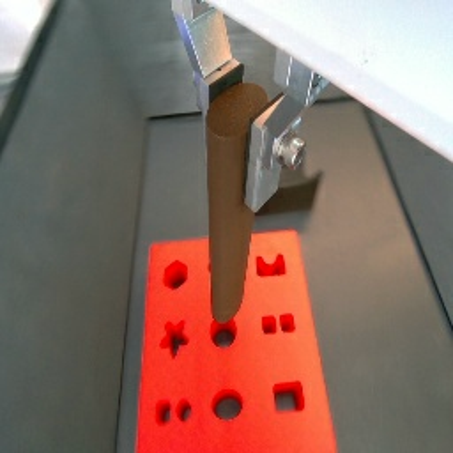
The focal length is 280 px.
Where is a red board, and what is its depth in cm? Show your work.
Pixel: (269, 376)
Opposite edges: (144, 342), (315, 342)
Size in the image = 315 − 144 = 171 px
Actual size ≈ 22.3 cm
Distance = focal length × actual size / size in the image = 280 × 22.3 / 171 = 36.5 cm
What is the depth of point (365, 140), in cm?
58.1
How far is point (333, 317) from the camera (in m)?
0.42
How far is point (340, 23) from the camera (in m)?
0.07
